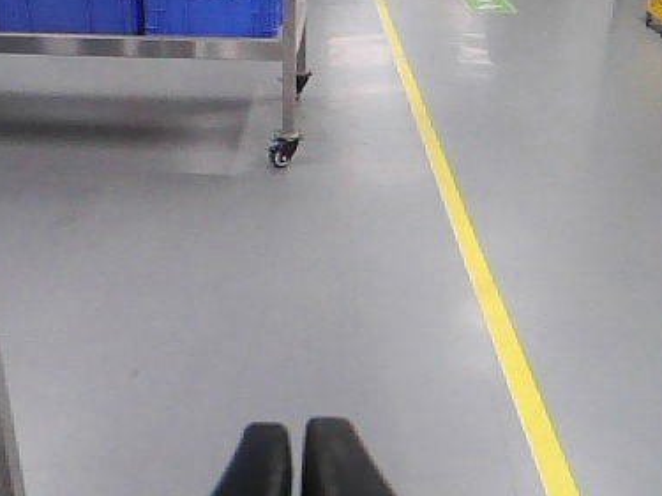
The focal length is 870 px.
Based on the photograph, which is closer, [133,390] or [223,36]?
[133,390]

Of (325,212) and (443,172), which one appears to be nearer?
(325,212)

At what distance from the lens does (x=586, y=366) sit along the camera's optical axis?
1.796 m

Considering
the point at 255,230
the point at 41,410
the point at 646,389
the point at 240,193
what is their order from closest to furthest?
1. the point at 41,410
2. the point at 646,389
3. the point at 255,230
4. the point at 240,193

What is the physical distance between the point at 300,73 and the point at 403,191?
3.227 feet

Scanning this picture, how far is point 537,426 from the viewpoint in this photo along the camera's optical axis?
161.4 cm

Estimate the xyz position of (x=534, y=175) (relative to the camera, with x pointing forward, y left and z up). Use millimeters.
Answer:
(2721, -624, 223)

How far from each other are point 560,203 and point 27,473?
167.0 centimetres

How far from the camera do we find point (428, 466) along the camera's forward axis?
56.00 inches

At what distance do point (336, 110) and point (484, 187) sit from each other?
81.2 cm

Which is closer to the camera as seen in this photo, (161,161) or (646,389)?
(646,389)

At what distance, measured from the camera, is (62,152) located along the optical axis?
275.6 centimetres

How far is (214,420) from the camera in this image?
5.204 feet

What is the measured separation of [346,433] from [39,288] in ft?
6.541

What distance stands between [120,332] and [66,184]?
2.804 feet

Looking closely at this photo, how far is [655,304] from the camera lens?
203.6 cm

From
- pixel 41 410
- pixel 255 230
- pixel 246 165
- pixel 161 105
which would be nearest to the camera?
pixel 41 410

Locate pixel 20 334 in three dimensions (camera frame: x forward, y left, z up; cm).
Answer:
(181.4, 65.3, -18.2)

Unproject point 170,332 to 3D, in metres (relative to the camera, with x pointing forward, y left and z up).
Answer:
(1.846, 0.343, -0.181)

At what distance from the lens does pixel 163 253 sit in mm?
2165

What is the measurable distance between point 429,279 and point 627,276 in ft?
1.584

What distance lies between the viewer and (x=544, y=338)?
1890 millimetres

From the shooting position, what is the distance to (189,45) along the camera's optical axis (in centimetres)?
258.4
